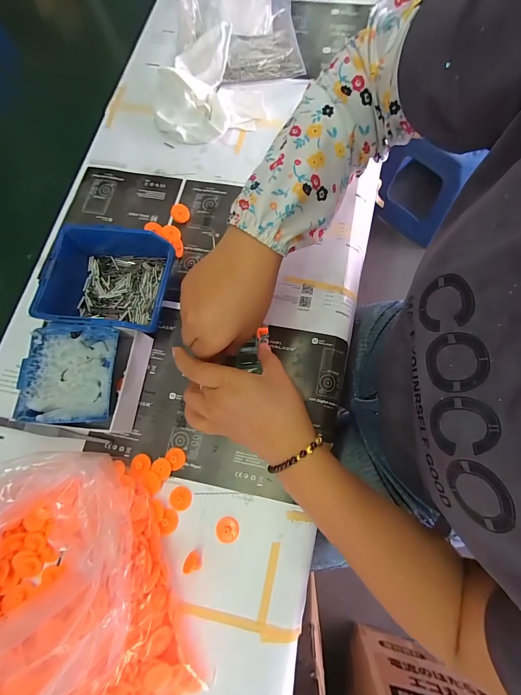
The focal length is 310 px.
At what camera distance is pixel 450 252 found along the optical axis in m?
0.194

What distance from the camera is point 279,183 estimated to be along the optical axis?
0.246 m

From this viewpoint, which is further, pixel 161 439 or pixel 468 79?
pixel 161 439

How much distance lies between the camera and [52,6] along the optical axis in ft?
2.554

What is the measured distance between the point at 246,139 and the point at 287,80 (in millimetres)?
126

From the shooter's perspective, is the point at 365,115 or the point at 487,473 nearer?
the point at 487,473

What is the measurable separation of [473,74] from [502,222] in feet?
0.333

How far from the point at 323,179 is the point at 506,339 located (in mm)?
184

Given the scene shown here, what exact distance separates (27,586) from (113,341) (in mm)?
244

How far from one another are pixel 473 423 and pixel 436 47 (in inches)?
9.80

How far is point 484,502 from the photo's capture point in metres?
0.163

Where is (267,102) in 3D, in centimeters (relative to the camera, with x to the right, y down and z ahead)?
(1.3, -37.4, 46.1)

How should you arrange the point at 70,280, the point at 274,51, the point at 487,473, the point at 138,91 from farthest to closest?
the point at 138,91 > the point at 274,51 > the point at 70,280 > the point at 487,473

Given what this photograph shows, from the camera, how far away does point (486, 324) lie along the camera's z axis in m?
0.170

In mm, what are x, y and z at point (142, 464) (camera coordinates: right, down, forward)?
(-120, 121, 333)

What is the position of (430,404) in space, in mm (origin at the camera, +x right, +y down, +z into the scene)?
(115, 38, 197)

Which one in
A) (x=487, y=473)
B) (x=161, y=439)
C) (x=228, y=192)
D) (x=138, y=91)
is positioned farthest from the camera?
(x=138, y=91)

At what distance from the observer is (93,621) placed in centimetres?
26.5

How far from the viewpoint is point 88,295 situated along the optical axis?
387 mm

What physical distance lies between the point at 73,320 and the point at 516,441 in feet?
1.248

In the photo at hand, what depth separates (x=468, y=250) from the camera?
0.597 ft

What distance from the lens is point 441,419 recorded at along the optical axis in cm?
19.0

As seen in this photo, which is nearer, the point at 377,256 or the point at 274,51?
the point at 274,51
